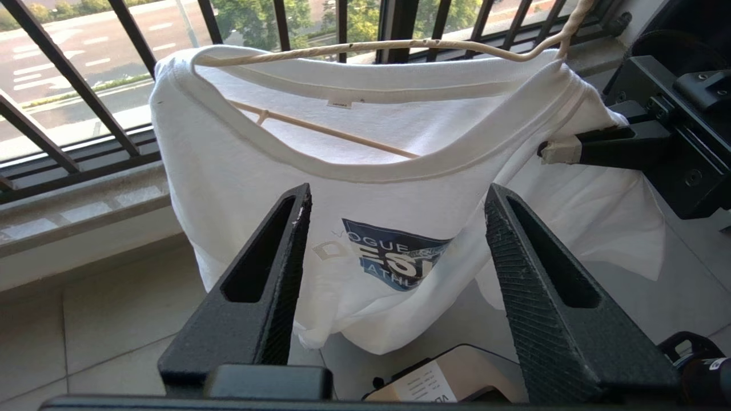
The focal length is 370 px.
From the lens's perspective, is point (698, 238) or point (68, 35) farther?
point (698, 238)

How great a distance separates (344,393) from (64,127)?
0.952 metres

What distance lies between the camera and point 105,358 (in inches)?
39.79

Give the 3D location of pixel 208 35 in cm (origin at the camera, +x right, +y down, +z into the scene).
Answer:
(-34.5, -38.5, 81.4)

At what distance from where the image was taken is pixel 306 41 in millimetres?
908

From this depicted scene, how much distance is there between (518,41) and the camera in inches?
44.09

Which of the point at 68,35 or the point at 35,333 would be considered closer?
the point at 68,35

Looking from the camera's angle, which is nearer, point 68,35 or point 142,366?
point 68,35

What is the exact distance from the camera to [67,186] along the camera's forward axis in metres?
0.926

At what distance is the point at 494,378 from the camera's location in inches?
30.99

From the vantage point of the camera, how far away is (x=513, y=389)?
30.70 inches

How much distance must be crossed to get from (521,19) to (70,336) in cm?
154.4

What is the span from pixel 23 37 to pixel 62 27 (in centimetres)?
7.0

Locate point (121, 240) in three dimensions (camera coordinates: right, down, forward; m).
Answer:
(-0.673, 0.083, 1.019)

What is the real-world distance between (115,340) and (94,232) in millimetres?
324

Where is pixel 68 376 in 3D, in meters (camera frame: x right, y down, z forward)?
(-0.794, 0.447, 0.986)

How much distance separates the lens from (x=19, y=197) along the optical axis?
0.894 metres

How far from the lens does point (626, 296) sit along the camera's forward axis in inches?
45.25

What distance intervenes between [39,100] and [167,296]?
59.4 cm

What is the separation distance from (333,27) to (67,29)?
0.544 meters

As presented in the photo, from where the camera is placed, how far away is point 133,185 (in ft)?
3.073
